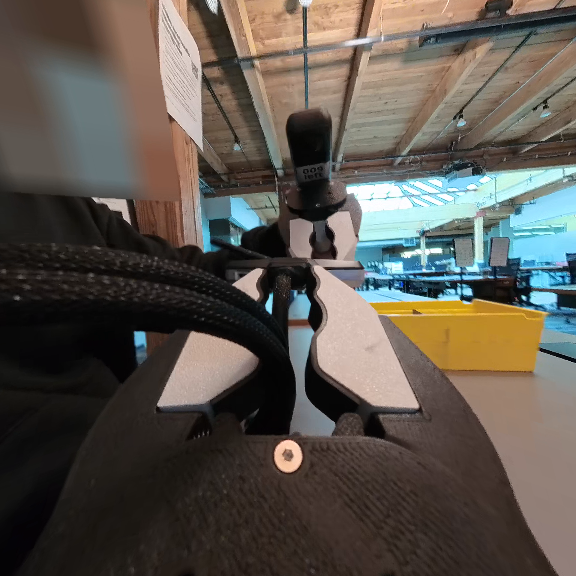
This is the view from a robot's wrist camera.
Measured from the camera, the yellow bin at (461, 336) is 0.42m away.
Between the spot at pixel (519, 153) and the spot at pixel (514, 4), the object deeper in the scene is the spot at pixel (519, 153).
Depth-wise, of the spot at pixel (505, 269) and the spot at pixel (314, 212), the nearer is the spot at pixel (314, 212).
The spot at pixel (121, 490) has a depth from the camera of 0.04m.
